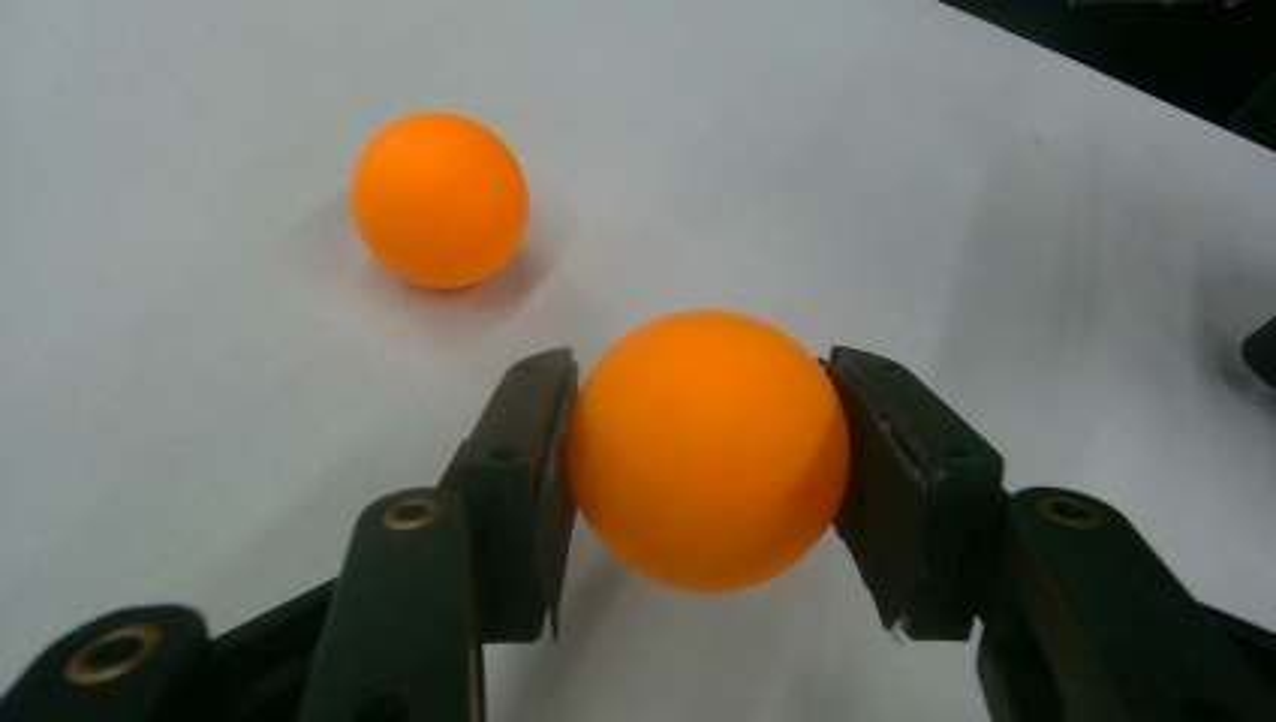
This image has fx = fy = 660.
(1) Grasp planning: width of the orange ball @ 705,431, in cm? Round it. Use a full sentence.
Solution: The orange ball @ 705,431 has a width of 3 cm.
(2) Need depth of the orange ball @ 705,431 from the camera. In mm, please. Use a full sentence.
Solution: The camera sees the orange ball @ 705,431 at a depth of 69 mm.
